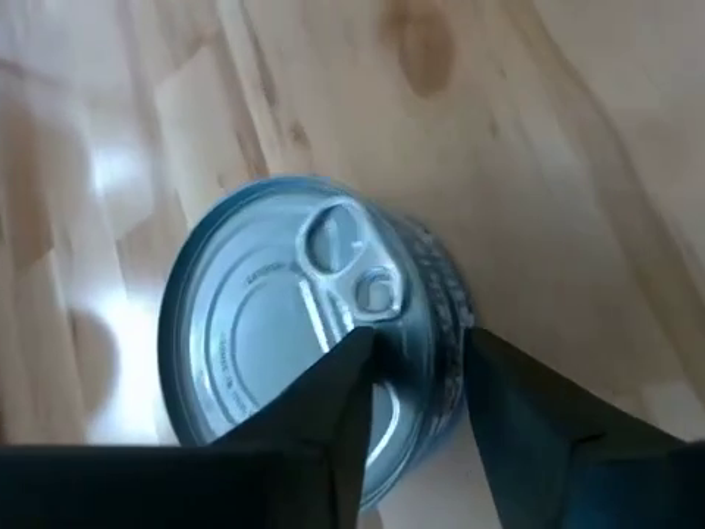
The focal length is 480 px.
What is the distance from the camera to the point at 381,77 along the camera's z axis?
0.13 metres

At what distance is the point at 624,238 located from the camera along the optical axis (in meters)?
0.10

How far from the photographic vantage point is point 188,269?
0.435 ft

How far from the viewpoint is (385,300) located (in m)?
0.10

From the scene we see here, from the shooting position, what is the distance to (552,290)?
10.6 centimetres

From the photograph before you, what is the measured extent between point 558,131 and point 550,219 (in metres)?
0.02

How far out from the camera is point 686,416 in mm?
92

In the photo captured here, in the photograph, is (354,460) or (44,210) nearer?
(354,460)

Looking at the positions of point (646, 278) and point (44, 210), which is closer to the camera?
point (646, 278)

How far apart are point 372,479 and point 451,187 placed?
0.07 metres

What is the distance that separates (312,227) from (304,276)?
12 millimetres

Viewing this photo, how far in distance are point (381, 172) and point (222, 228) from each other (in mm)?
45

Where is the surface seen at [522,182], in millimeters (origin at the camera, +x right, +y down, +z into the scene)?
(40, -19, 111)

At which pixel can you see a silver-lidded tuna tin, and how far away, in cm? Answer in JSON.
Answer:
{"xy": [304, 331], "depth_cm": 11.5}

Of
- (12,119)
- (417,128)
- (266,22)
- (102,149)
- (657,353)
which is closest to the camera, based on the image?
(657,353)

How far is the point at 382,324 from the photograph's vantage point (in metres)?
0.10

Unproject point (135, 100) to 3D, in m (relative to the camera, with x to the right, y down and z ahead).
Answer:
(-0.082, -0.062, 0.185)

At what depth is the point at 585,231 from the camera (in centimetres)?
10.3
